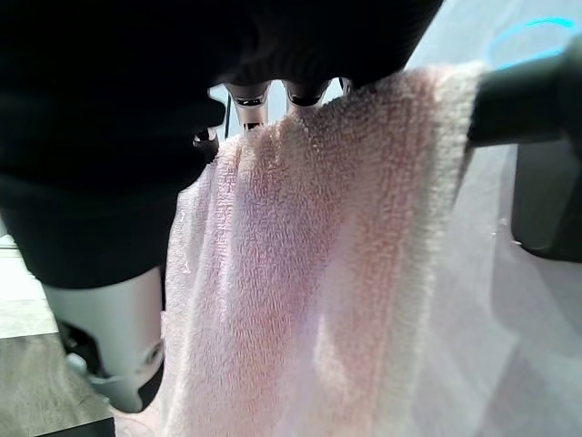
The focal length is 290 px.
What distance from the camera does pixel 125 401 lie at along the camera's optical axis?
97mm

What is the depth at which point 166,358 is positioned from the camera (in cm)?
16.9

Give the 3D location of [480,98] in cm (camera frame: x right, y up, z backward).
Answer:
(4.7, 3.1, -6.6)

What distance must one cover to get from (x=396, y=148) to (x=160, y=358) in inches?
4.11

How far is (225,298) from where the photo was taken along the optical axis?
0.424 ft

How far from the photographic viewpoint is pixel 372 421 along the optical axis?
96 mm

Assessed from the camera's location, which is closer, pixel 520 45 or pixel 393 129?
pixel 393 129

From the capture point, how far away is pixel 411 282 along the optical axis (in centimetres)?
8.6

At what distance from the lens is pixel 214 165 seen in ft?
0.460

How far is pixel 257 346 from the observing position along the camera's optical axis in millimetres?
132

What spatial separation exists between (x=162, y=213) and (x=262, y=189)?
1.75 inches

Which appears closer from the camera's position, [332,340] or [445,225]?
[445,225]

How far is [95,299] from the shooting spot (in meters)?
0.079

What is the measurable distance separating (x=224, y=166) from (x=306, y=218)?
53 mm

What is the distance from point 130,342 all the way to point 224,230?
60 millimetres

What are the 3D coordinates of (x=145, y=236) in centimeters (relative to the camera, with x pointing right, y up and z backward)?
(-3.5, -0.1, -7.7)

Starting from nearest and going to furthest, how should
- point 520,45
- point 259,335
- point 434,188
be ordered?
point 434,188 < point 259,335 < point 520,45

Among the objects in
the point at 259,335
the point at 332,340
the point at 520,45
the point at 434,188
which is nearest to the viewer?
the point at 434,188

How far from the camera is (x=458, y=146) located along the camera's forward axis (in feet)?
0.241

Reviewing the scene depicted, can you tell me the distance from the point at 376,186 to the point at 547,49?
0.468 ft

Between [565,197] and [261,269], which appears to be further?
[565,197]

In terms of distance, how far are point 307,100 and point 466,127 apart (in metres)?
0.056

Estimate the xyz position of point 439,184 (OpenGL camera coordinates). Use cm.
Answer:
(4.4, 1.3, -7.9)
